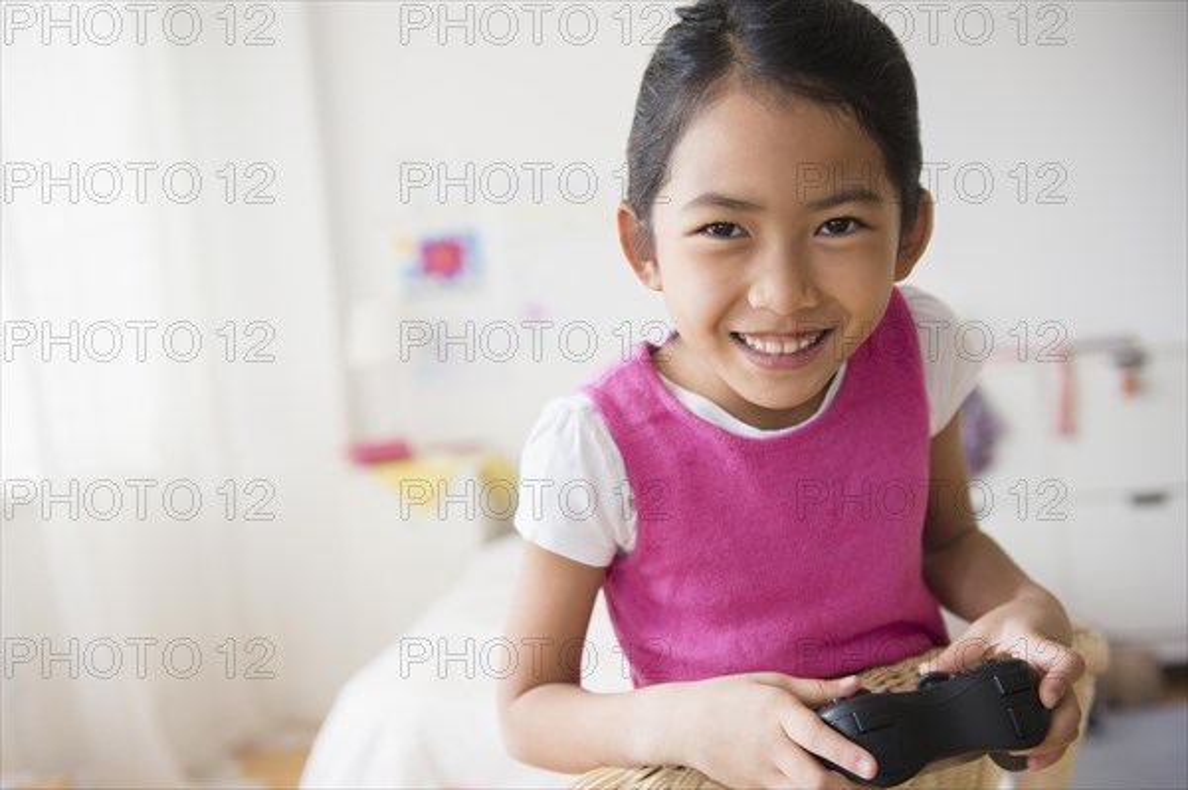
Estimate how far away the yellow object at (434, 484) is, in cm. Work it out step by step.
Endpoints: (370, 470), (517, 495)
Actual size ~ 37.6 cm
Apparent size = sqrt((517 - 370)**2 + (495 - 470)**2) = 149 px
Focal length ~ 1030 px
Depth = focal length * actual size / apparent size = 1030 * 37.6 / 149 = 259.9 cm
